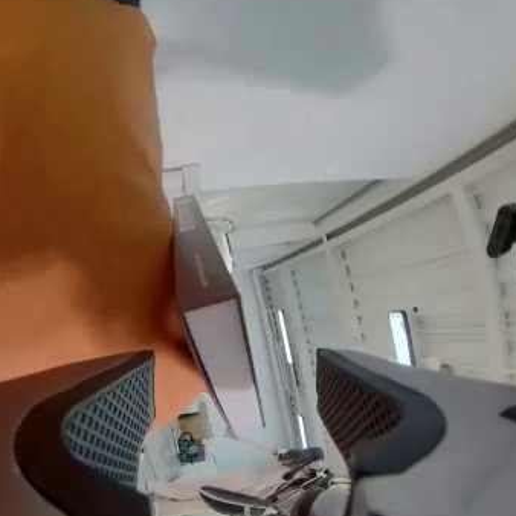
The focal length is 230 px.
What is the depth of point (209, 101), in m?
0.616
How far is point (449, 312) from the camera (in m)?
1.720
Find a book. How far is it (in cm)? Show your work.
Position in the image: (208, 301)
Endpoints: (184, 323), (239, 307)
Size in pixels = sqrt((239 - 184)^2 + (323 - 307)^2) = 57 px
True size: about 2.8 cm
Depth = focal length * true size / size in pixels = 230 * 2.8 / 57 = 11.3 cm
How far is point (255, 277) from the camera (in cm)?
610.1
